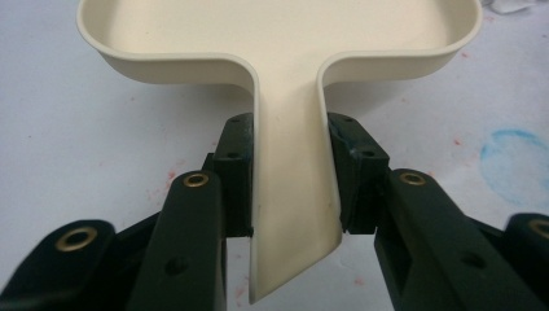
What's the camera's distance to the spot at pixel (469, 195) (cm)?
approximately 15.9 centimeters
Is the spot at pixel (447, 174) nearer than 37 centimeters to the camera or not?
yes
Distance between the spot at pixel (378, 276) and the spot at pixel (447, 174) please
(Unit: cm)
approximately 7.4 centimeters
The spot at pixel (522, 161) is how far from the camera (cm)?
approximately 16.5 centimeters
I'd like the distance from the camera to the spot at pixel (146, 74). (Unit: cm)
approximately 11.1 centimeters
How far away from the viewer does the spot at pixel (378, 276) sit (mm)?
approximately 145 millimeters
